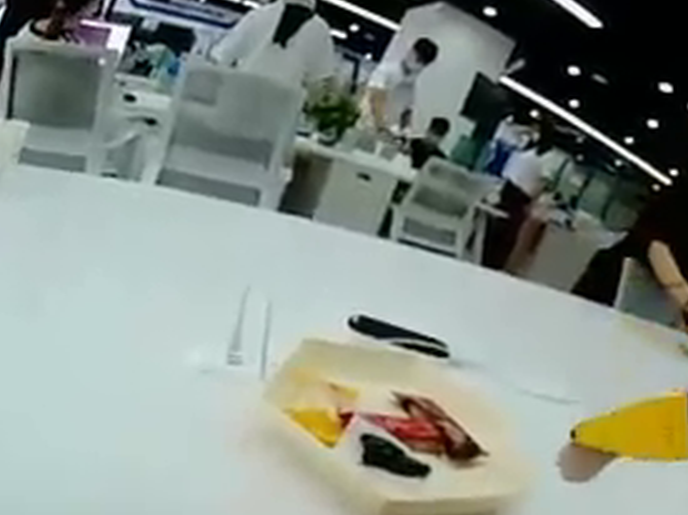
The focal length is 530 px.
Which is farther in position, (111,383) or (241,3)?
(241,3)

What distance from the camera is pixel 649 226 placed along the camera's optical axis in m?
1.425

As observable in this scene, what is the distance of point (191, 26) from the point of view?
6.324 meters

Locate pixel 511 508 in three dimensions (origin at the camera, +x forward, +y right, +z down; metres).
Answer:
(0.343, 0.118, 0.184)

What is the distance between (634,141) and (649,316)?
14.013ft

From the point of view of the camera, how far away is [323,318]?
0.594 metres

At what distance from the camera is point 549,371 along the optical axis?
0.665 meters

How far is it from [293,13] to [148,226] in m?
1.750

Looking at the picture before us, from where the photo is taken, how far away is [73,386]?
33.8 centimetres

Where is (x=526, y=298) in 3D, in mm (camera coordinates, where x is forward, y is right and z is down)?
(1046, 375, 81)

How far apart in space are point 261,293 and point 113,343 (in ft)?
0.725

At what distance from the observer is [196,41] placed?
20.904 feet

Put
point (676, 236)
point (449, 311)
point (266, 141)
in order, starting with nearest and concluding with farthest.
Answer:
point (449, 311)
point (676, 236)
point (266, 141)

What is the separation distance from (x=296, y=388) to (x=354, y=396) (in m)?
0.048

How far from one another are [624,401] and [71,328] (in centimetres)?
68.5

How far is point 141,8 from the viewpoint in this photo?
619.7 centimetres

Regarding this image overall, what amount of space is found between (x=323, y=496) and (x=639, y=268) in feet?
4.725

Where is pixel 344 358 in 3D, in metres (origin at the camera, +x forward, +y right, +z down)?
(0.453, -0.001, 0.086)

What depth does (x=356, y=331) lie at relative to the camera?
0.561m

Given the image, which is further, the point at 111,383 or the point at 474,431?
the point at 474,431

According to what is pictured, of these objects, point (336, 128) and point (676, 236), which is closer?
point (676, 236)

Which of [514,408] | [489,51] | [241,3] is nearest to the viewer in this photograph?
[514,408]

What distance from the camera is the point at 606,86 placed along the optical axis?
16.555 feet
